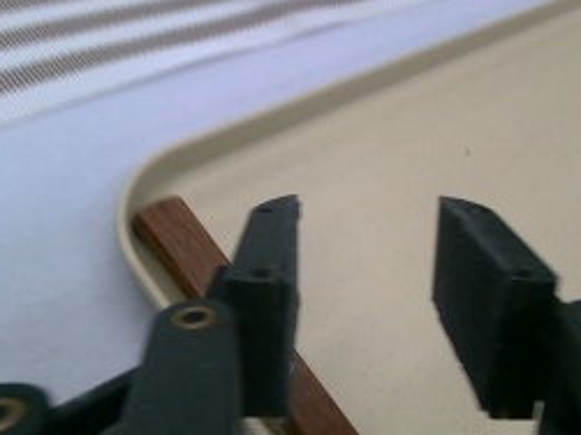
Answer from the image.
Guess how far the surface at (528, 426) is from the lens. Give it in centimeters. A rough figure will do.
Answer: Around 15 cm.
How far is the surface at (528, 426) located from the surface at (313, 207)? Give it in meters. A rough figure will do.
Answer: Around 0.10 m.
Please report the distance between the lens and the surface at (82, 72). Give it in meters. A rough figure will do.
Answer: Around 0.20 m.
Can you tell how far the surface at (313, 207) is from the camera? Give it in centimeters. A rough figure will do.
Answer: Around 18 cm.
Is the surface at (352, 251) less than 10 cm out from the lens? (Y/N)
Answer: N.
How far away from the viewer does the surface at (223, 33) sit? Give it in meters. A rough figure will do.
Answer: Around 0.23 m.
